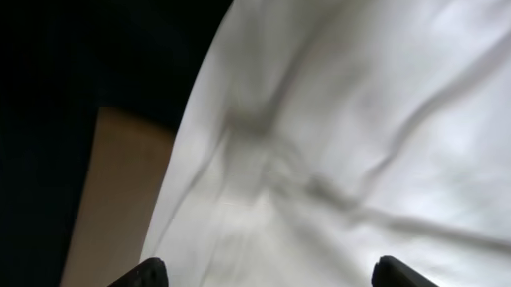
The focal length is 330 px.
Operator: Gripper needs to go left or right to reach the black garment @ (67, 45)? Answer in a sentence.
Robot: The lateral correction needed for the black garment @ (67, 45) is to the left.
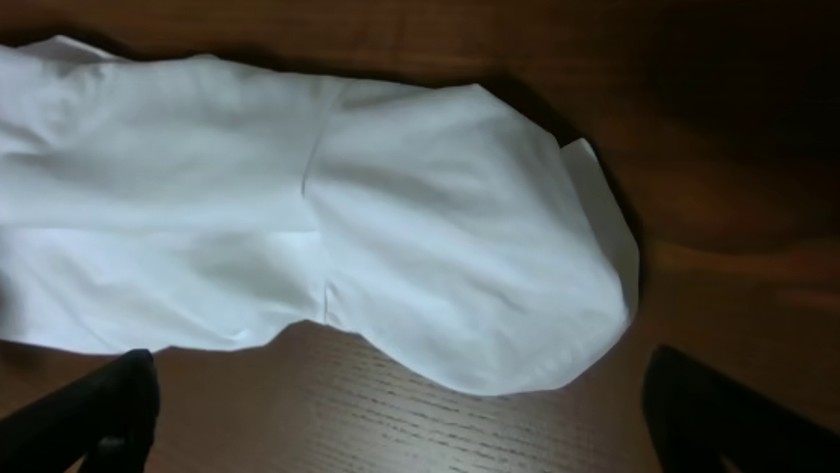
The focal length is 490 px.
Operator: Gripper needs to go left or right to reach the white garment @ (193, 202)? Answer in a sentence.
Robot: The lateral correction needed for the white garment @ (193, 202) is to the left.
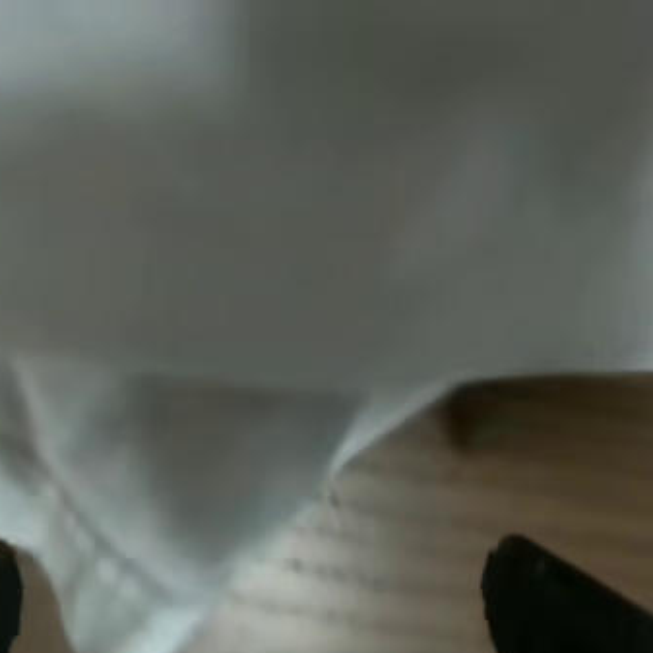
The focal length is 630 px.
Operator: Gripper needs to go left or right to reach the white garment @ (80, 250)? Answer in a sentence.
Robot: The lateral correction needed for the white garment @ (80, 250) is to the left.
